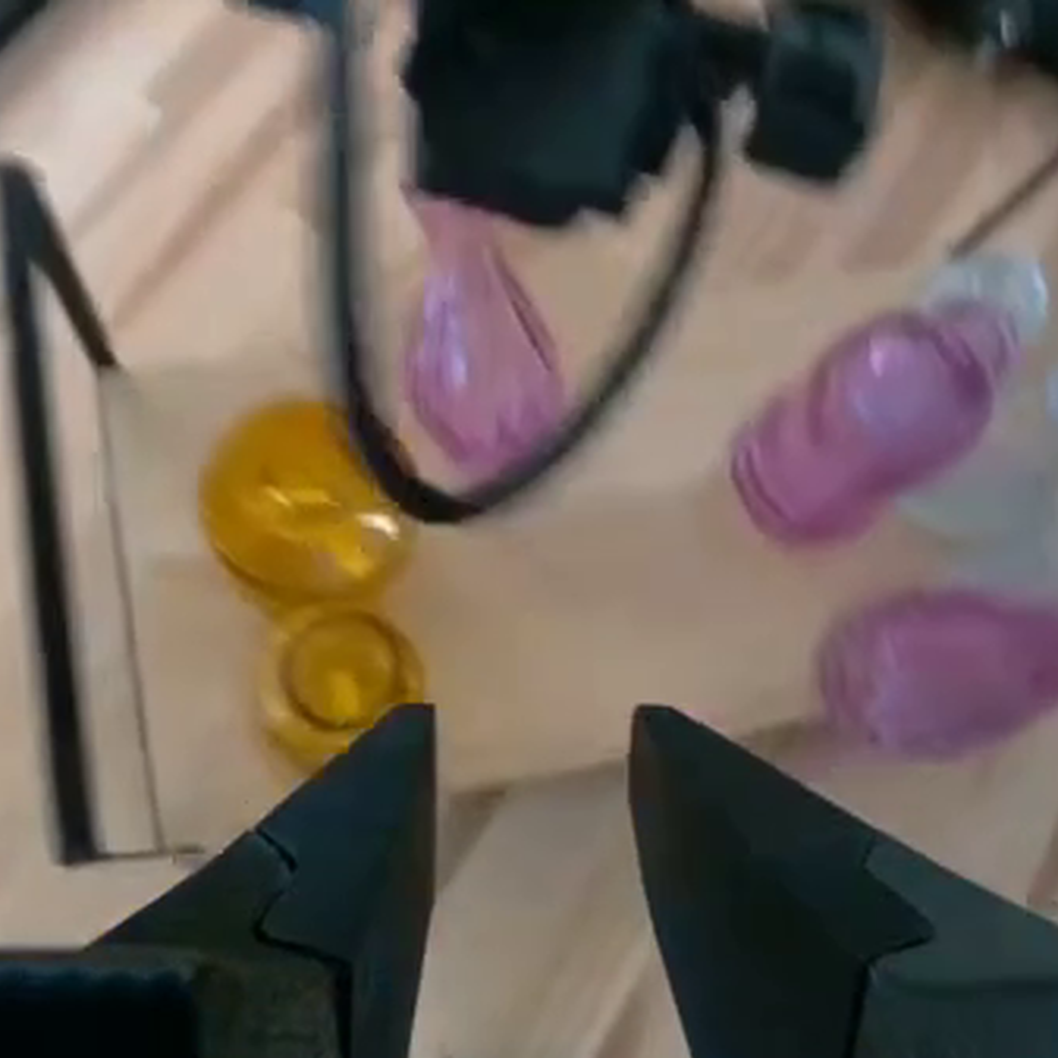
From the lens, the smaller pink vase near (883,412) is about 35.3cm away.
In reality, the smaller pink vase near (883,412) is 5.8cm wide.
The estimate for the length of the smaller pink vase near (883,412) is 12.0cm.
